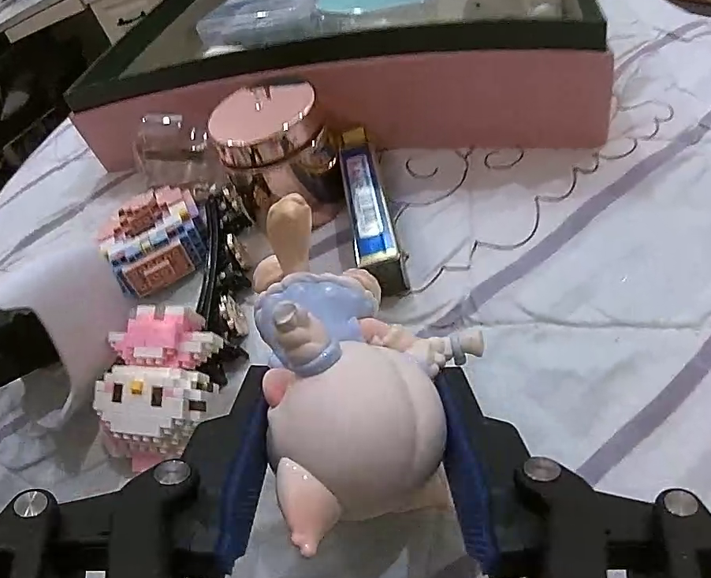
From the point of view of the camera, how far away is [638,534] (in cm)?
6.2

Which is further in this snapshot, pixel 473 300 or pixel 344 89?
pixel 344 89

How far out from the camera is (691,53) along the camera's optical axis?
202 millimetres

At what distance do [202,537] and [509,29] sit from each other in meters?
0.177

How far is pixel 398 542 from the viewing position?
0.117m

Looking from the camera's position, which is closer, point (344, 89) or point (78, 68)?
point (344, 89)

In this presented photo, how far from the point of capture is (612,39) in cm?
22.3

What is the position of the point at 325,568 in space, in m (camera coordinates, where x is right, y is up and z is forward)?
(-0.008, -0.077, 0.117)

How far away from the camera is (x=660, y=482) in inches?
4.12

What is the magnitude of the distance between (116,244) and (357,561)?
0.154 metres

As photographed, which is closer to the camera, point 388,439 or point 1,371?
point 388,439

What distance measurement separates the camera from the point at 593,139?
179 mm

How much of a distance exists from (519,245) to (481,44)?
7.6cm

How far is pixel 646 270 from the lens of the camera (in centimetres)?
14.3

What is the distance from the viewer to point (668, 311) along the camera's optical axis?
0.435ft

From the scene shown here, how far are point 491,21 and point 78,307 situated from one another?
17.6 centimetres

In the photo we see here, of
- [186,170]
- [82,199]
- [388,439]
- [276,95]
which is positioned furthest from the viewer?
[82,199]

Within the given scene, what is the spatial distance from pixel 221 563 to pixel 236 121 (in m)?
0.152

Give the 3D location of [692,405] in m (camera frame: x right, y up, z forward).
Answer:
(0.097, -0.035, 0.114)

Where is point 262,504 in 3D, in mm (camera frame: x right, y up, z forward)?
(-27, -64, 132)

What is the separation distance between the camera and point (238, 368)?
0.163 m

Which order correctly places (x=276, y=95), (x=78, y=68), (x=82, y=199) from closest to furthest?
1. (x=276, y=95)
2. (x=82, y=199)
3. (x=78, y=68)

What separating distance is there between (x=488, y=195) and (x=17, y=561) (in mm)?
182
